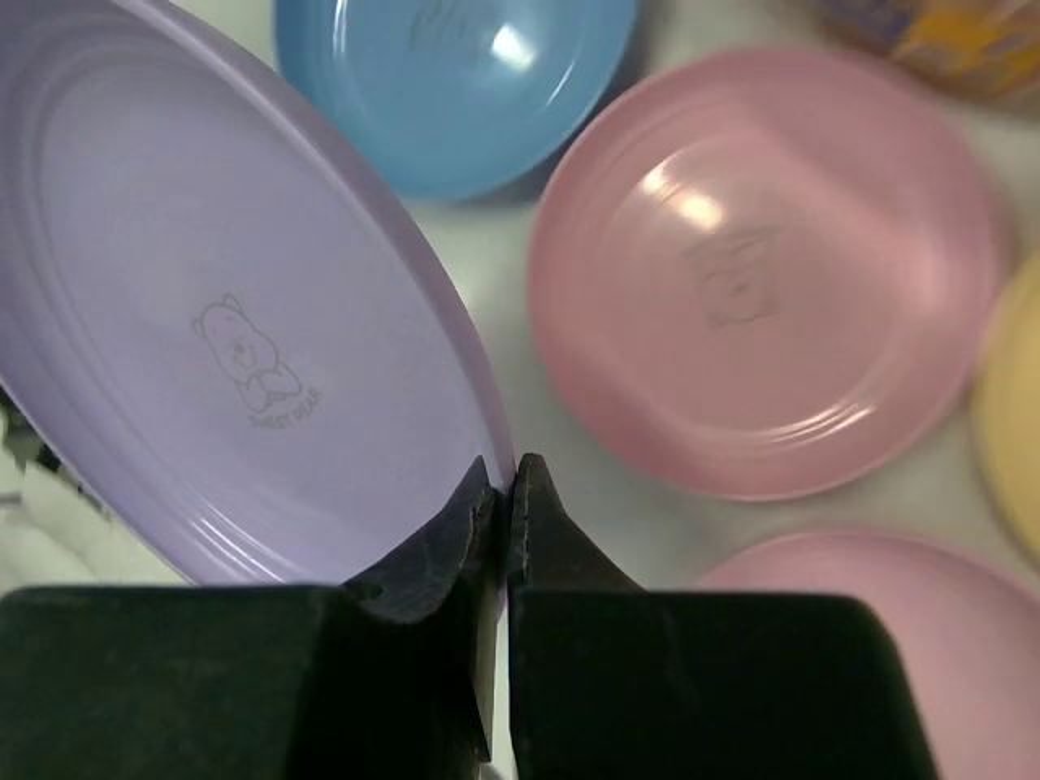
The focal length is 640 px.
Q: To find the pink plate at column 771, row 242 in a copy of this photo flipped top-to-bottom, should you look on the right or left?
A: right
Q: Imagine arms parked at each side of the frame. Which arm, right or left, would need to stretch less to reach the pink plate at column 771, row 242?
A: right
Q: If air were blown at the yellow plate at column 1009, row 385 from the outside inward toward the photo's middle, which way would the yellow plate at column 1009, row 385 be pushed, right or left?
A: left
